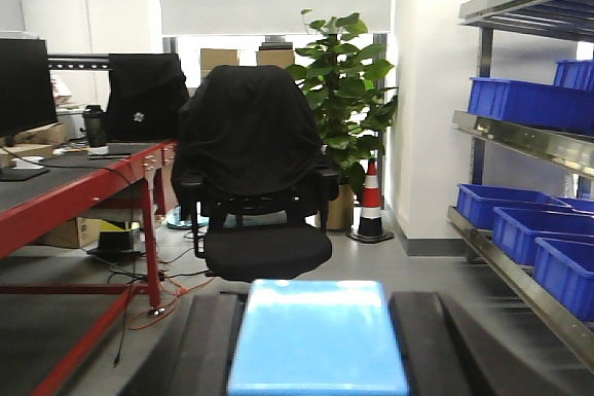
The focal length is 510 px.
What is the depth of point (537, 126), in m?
2.109
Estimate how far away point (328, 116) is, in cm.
318.3
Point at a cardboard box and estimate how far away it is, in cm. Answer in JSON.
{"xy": [263, 57], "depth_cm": 324.5}
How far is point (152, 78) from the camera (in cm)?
240.1
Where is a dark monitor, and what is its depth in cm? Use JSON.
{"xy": [19, 101], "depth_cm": 176.6}
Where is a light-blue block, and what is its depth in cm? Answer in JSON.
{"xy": [318, 386], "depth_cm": 8.0}
